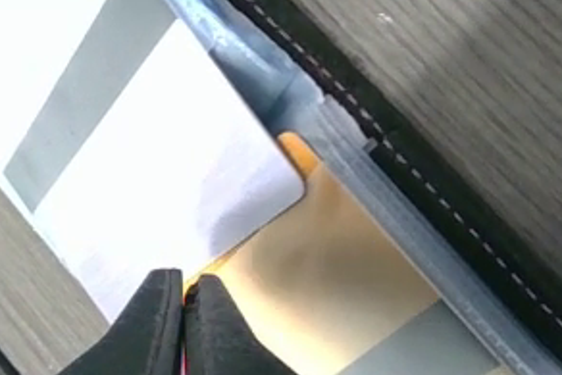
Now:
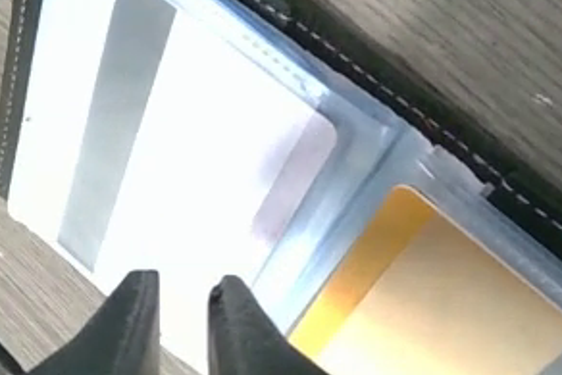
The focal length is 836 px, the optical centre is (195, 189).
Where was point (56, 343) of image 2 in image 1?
out of view
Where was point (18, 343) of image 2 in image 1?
out of view
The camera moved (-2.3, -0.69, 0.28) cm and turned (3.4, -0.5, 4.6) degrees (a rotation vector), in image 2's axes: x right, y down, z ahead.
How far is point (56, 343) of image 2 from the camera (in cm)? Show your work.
In image 1: out of view, so can't triangulate
Depth ≈ 25.9 cm
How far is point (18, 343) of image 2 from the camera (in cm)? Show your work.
In image 1: out of view, so can't triangulate
Depth ≈ 27.8 cm
